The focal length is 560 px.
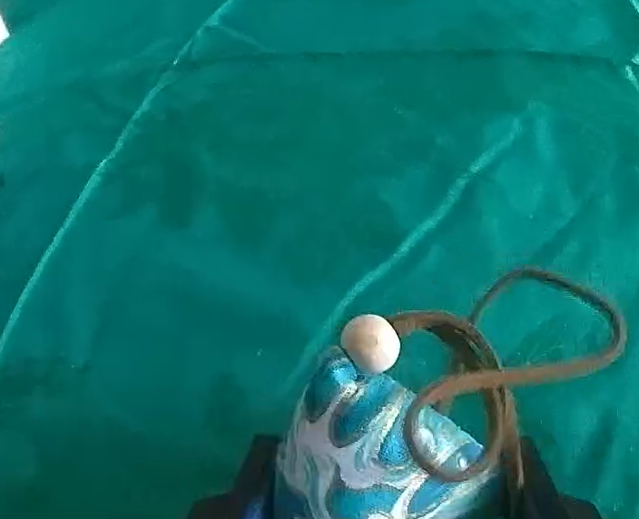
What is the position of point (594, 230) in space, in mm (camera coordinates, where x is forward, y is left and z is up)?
(158, -84, 10)

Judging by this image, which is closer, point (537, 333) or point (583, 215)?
point (537, 333)

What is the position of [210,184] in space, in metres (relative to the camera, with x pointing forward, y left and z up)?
(0.209, 0.042, 0.028)

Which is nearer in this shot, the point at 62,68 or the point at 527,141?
the point at 527,141

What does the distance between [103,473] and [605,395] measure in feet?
0.441

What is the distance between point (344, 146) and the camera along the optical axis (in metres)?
0.208

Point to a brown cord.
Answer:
[541,339]

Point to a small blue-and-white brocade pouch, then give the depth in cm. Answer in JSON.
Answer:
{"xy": [379, 504], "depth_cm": 8.9}

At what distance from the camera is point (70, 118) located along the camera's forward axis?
27.9 cm

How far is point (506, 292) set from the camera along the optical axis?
0.492 ft

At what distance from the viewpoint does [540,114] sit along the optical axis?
20.0 cm

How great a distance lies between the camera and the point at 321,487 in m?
0.092

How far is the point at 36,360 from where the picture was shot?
0.561ft

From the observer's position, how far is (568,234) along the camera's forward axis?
0.159m

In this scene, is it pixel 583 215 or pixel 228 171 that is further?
pixel 228 171

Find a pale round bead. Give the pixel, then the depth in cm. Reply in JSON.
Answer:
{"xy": [369, 343], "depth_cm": 9.6}

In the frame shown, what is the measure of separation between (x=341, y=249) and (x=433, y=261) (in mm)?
29

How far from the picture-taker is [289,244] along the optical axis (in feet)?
0.588

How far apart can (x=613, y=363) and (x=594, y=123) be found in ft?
0.345

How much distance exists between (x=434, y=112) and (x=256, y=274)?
0.097 meters
